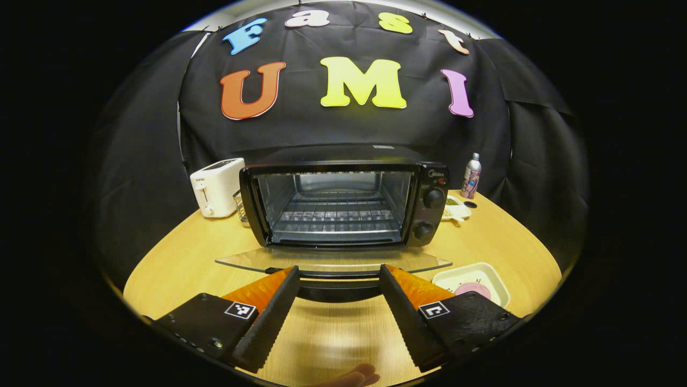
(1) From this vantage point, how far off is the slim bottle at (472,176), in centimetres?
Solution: 43.5 centimetres
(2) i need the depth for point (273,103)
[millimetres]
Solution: 491 millimetres
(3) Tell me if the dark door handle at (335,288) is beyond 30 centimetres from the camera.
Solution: nope
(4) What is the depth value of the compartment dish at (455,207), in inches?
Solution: 15.4 inches
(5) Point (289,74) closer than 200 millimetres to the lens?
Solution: nope
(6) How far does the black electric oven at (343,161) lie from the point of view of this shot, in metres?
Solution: 0.215 metres
